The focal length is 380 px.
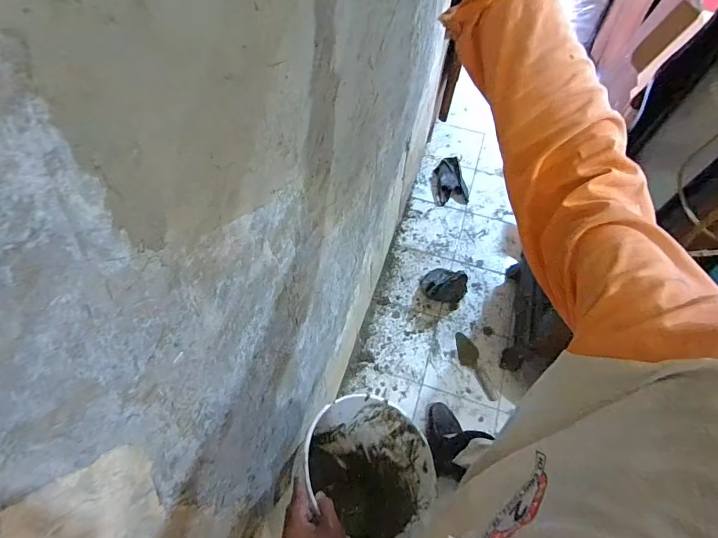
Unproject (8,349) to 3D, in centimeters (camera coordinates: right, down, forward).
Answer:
(-17.3, 4.0, 19.0)

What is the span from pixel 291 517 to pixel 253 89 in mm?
519

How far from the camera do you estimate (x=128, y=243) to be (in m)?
0.250

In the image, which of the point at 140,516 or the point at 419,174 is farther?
the point at 419,174

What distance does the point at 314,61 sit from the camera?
442mm

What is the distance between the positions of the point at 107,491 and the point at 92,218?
21.6 centimetres

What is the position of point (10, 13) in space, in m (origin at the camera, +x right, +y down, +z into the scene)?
(-0.140, -0.103, 0.155)

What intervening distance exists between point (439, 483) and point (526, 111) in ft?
1.905

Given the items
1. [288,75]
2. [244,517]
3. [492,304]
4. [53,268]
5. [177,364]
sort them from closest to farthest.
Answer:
[53,268]
[177,364]
[288,75]
[244,517]
[492,304]

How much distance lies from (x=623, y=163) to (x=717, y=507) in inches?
9.83

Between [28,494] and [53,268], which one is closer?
[53,268]

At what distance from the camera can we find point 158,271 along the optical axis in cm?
28.6

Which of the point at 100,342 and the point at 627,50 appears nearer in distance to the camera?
the point at 100,342

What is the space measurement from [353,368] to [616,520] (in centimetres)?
140.5

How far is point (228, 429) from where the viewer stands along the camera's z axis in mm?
502

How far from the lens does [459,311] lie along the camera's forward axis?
1698 millimetres

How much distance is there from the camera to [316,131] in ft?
1.691

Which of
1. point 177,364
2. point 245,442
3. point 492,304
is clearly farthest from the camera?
point 492,304

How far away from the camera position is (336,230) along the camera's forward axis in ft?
2.522

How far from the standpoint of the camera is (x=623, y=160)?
12.52 inches

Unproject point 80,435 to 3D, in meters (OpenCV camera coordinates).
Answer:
(-0.181, 0.109, 0.252)

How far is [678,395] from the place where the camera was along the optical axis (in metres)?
0.216

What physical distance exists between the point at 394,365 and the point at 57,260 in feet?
4.827
